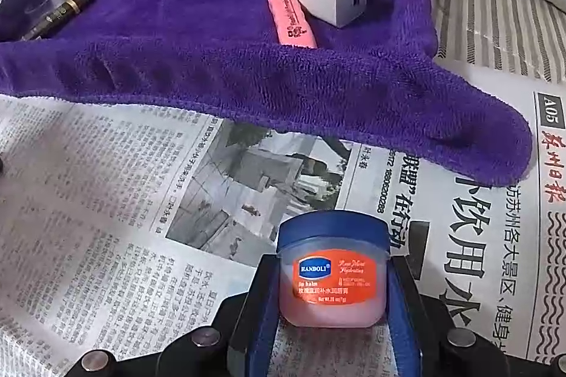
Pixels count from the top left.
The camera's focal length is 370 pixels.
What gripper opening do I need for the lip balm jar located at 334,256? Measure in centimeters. 3.3 cm
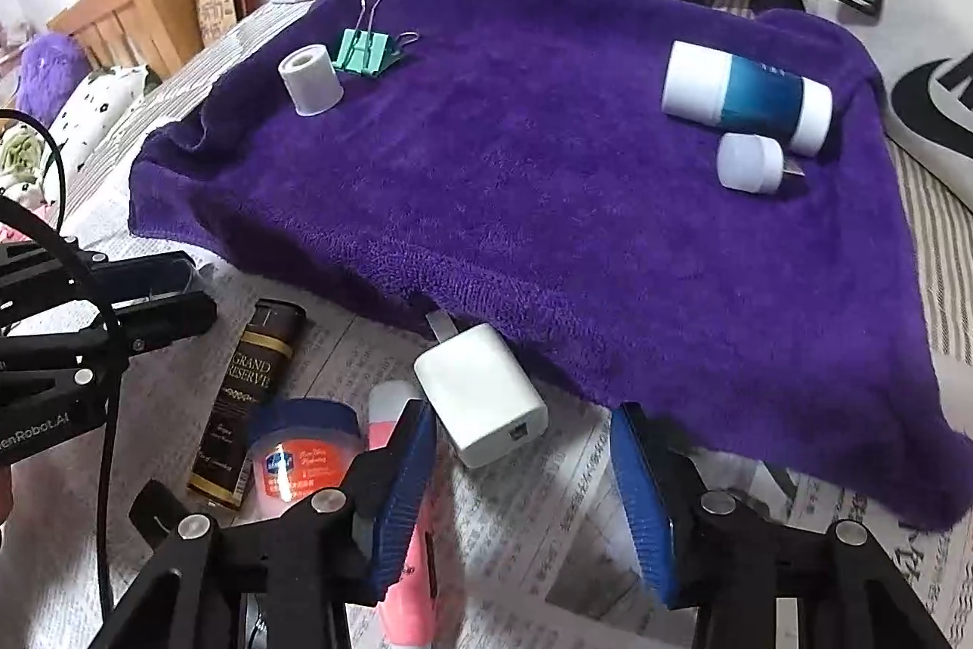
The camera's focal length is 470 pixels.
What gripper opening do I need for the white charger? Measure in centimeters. 2.4 cm
